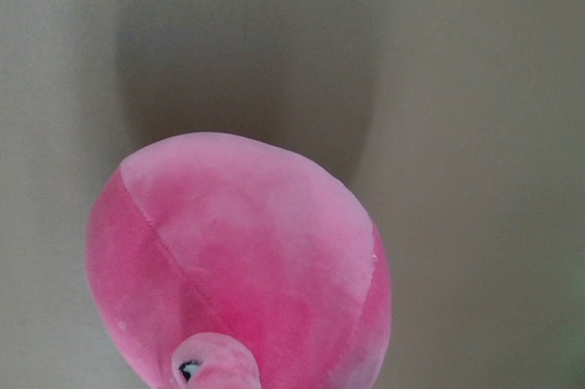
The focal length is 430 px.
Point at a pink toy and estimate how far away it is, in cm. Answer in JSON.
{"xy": [240, 272], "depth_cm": 16.9}
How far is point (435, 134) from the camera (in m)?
0.340
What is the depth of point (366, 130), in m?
0.325
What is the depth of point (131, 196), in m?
0.186
